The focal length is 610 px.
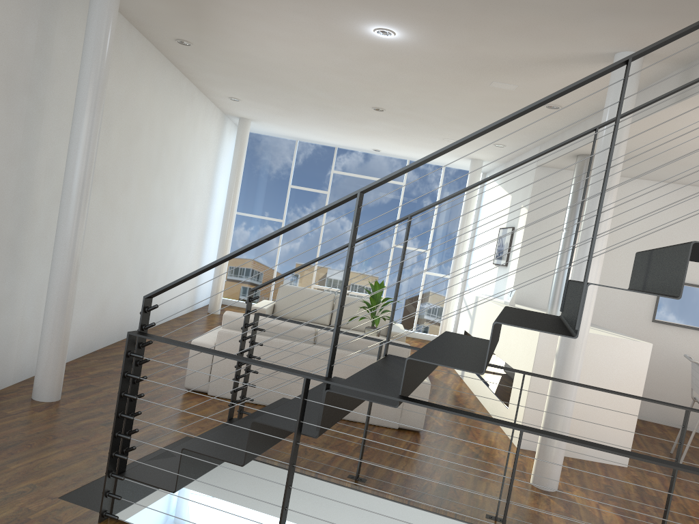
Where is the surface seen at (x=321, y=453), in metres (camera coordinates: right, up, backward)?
(-0.15, -0.96, -3.30)

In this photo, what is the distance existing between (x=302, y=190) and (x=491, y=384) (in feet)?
14.4

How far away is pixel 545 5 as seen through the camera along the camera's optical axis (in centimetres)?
283

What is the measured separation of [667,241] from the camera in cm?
556

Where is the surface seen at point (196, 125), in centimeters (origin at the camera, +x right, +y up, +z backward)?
(-157, 156, -620)

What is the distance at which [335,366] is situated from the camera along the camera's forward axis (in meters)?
3.96

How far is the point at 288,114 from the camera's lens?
659 cm

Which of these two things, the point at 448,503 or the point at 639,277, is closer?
the point at 639,277

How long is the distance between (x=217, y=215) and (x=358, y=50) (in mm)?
4255

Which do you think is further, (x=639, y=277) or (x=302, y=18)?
(x=302, y=18)

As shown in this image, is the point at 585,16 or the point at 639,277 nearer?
the point at 639,277

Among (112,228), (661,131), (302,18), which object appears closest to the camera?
(302,18)

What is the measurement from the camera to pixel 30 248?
3.46m

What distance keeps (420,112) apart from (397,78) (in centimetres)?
99

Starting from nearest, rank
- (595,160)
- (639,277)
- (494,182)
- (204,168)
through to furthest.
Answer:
(639,277) < (595,160) < (204,168) < (494,182)

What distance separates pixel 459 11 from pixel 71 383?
3.11 meters

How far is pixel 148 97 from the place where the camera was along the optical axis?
4.81m

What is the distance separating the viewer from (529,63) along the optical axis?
365 cm

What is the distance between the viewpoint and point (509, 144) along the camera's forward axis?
20.1ft

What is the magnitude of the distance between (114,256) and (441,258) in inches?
191

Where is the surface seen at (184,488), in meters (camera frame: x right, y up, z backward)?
(-2.06, -2.63, -7.55)

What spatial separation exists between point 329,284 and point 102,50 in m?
5.47

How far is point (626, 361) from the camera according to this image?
157 inches
